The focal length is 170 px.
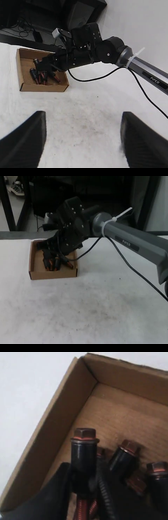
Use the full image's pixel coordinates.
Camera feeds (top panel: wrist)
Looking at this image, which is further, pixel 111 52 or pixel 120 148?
pixel 120 148

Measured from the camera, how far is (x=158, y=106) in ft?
2.69

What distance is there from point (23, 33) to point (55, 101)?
144.5cm

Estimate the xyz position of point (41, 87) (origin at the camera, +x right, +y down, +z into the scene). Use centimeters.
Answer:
(-13.0, 1.0, 52.9)

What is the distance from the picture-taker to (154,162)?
7.2 cm

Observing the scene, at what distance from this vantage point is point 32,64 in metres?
0.61

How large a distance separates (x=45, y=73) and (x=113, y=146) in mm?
322

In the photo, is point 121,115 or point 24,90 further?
point 121,115

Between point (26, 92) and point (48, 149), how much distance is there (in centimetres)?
18.0

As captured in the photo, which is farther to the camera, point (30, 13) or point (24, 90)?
point (30, 13)

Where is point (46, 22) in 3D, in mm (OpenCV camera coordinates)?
(-439, -717, 1990)

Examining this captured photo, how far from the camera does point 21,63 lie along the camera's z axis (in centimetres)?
59.1

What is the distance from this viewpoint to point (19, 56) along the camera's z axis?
1.816 ft

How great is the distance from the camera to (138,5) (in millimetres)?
1068

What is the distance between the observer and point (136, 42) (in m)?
1.10

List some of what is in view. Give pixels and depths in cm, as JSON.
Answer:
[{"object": "box", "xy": [26, 85], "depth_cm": 50.3}]

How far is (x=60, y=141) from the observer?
480 millimetres

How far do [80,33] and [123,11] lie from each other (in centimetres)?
88.7
